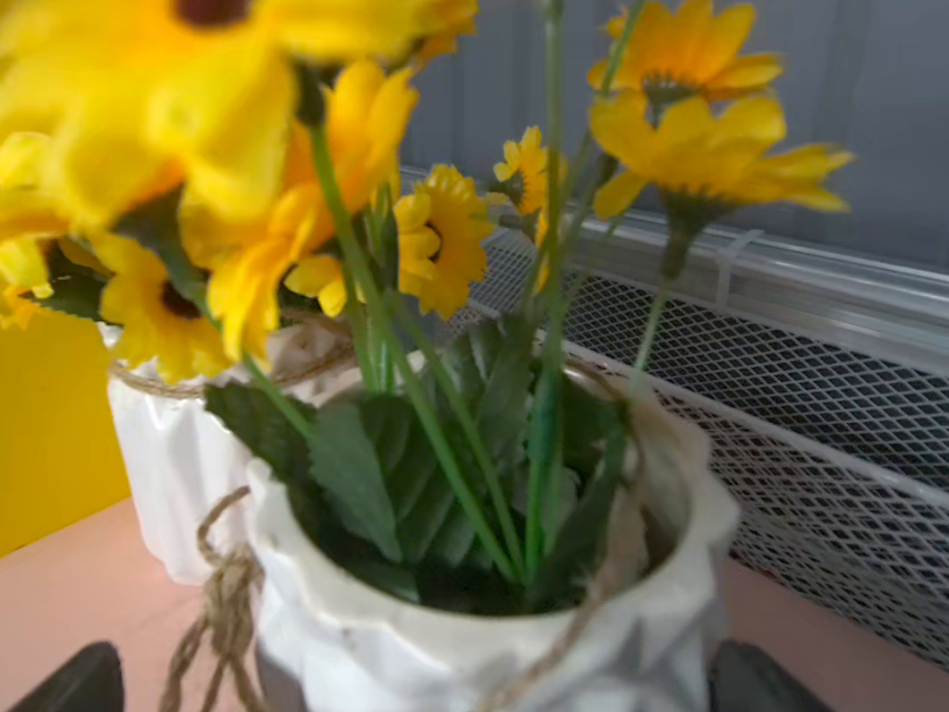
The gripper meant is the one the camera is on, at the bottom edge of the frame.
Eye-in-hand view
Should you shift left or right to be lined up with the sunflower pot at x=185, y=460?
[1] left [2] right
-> 1
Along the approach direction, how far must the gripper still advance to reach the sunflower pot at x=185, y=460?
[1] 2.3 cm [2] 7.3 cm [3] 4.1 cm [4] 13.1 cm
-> 2
